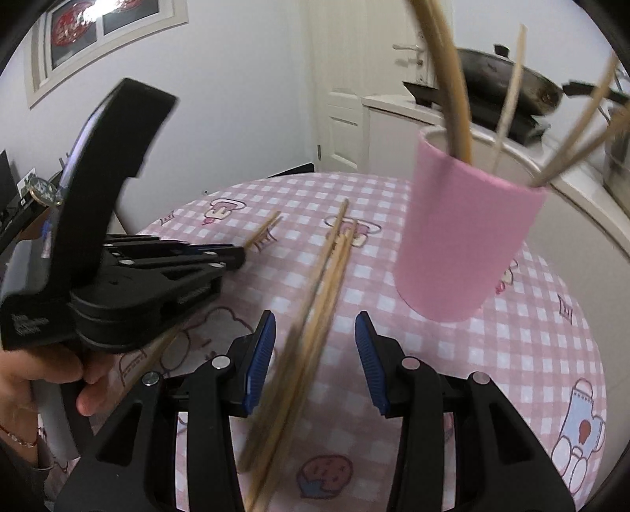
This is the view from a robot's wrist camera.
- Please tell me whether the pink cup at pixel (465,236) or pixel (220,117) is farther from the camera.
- Pixel (220,117)
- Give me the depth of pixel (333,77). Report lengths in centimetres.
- Around 108.0 cm
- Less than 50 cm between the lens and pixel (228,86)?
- Nope
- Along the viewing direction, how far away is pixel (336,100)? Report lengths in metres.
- Around 1.170 m
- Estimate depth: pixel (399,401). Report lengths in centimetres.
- Around 6.3 cm
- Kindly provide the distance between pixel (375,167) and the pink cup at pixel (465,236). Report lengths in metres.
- Around 0.462 m
